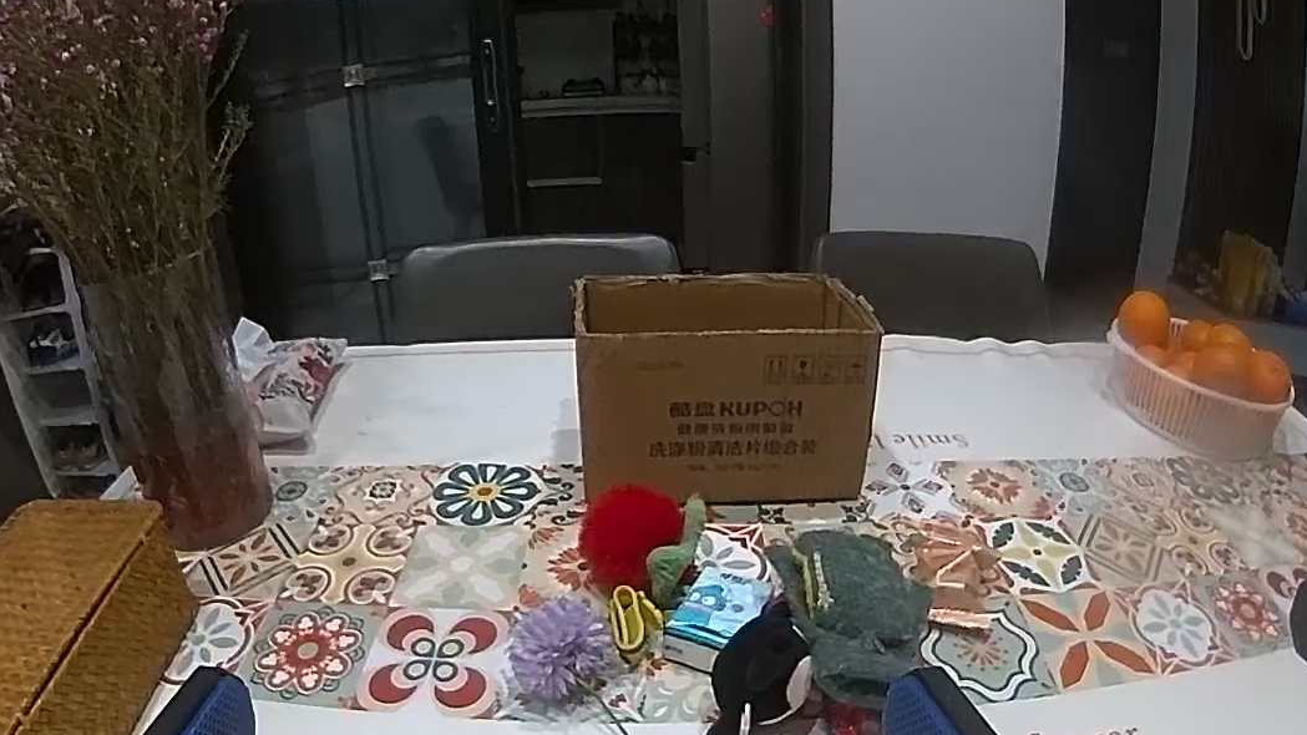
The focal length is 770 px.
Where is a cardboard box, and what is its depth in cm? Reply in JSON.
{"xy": [733, 388], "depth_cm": 55.4}
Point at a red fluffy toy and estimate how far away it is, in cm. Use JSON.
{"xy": [628, 522], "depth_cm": 50.1}
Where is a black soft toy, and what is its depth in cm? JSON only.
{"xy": [760, 685], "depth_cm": 38.2}
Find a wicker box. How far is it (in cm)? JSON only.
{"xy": [33, 668], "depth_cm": 35.2}
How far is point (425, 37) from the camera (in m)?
1.565
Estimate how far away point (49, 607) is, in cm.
39.9
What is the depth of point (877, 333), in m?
0.527
